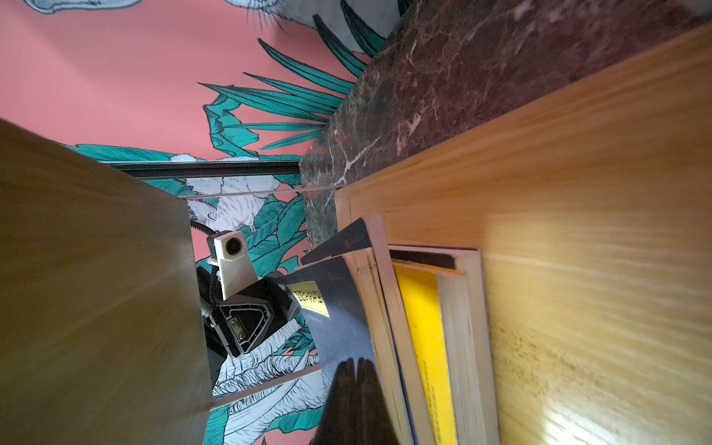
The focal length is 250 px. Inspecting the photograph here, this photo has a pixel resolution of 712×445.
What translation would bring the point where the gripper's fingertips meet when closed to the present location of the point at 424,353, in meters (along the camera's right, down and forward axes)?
(0.034, 0.003, 0.023)

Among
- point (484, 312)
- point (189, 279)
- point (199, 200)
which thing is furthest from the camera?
point (199, 200)

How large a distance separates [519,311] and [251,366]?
761 millimetres

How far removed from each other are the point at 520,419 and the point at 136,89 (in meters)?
0.47

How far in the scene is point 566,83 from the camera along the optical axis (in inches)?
4.44

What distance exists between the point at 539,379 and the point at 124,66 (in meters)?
0.43

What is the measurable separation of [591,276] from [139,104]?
1.632ft

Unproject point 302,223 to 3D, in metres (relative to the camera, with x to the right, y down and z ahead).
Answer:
(-0.151, -0.020, 0.750)

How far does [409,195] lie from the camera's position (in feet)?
0.56

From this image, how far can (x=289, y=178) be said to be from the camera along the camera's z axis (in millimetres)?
739

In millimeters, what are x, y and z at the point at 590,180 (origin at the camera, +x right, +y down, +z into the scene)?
(75, -15, 79)

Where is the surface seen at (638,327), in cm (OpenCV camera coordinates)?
(8.3, 2.6, 7.2)

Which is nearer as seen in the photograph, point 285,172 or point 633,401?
point 633,401

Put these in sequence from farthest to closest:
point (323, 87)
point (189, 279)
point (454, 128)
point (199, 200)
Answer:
1. point (199, 200)
2. point (323, 87)
3. point (189, 279)
4. point (454, 128)

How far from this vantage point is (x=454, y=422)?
0.362ft

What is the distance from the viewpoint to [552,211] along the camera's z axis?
0.09 metres

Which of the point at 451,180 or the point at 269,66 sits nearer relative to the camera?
the point at 451,180

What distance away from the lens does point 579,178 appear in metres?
0.08

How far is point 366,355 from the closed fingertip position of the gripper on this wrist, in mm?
47

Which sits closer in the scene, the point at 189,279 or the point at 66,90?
the point at 189,279

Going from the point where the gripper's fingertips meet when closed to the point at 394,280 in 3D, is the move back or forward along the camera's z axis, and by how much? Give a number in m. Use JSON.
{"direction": "forward", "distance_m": 0.028}

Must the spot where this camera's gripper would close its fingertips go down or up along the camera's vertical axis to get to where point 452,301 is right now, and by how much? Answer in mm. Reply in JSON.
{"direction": "up", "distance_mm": 22}

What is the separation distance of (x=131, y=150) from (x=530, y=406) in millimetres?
709

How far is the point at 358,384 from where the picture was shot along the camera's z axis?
0.07 metres

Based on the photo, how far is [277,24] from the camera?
23.5 centimetres

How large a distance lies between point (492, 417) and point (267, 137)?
0.53 m

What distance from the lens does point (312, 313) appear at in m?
0.25
